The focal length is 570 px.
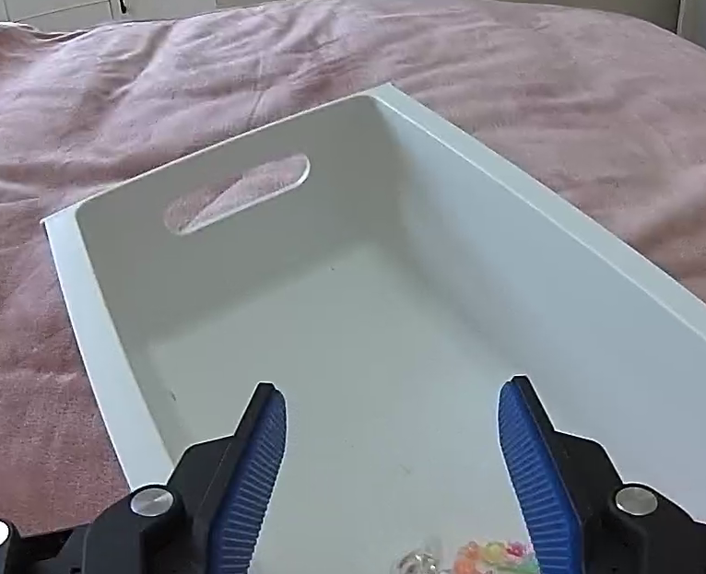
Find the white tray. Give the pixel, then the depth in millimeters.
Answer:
(565, 207), 206 millimeters

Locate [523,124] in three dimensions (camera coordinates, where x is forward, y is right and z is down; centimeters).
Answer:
(42.8, 13.7, -13.0)

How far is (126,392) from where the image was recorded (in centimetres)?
15.9

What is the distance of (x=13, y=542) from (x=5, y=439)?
21.6 cm

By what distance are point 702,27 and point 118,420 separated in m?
1.76

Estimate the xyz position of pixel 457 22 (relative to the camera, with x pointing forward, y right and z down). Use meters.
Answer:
(0.601, 0.120, -0.307)

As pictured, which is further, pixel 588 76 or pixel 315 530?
pixel 588 76

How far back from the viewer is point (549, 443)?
94mm

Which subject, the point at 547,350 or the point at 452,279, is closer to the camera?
the point at 547,350

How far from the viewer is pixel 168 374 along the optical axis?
282 mm

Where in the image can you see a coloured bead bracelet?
(495,571)

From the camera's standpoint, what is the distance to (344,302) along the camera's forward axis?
0.31 meters

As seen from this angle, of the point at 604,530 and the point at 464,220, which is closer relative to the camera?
the point at 604,530

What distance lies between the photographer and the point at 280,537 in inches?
8.71

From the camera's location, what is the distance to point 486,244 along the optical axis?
0.808ft

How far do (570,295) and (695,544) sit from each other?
0.506 feet

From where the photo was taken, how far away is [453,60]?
0.52m

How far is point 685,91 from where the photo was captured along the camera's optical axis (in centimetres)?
47.2

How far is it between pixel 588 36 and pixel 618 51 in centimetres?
5.4
